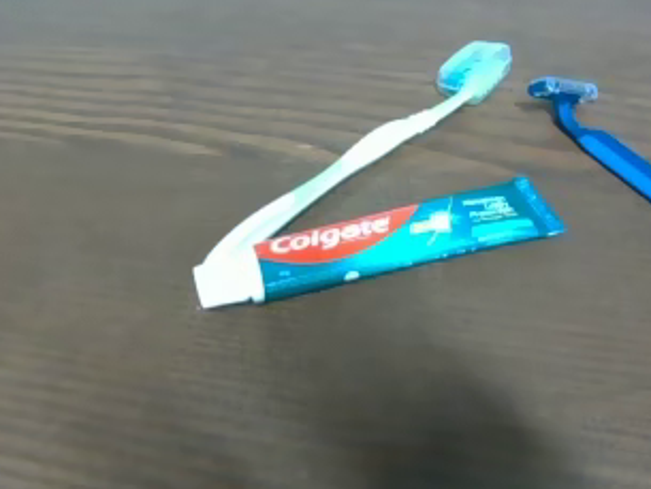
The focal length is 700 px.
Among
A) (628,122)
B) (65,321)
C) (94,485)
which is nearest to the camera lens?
(94,485)

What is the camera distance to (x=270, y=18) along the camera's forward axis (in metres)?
0.396

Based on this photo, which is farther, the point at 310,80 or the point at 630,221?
the point at 310,80

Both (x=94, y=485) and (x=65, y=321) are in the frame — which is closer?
(x=94, y=485)

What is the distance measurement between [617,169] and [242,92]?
18.1 centimetres

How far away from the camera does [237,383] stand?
0.243m

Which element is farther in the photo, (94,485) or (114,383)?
(114,383)

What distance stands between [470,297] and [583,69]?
0.164m

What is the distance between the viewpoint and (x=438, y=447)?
0.227 meters

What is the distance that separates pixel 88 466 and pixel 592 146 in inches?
9.56

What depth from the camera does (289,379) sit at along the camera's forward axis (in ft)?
0.800

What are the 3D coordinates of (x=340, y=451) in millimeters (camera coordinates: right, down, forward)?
(5, 68, 226)

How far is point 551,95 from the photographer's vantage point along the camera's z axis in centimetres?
32.8

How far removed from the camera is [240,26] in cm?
39.2

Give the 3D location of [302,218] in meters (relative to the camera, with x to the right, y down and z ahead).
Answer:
(-0.010, -0.011, 0.293)

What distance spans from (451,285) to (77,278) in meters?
0.148

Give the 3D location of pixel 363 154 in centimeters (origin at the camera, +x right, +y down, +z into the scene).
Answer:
(1.7, -4.0, 31.2)

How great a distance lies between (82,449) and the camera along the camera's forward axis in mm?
228

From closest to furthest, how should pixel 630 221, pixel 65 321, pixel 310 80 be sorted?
pixel 65 321 → pixel 630 221 → pixel 310 80

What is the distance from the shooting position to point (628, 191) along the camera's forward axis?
30.0 centimetres

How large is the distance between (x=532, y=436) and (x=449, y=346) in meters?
0.042

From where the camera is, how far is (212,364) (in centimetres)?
24.8

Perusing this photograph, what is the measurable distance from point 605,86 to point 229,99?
18.8 cm
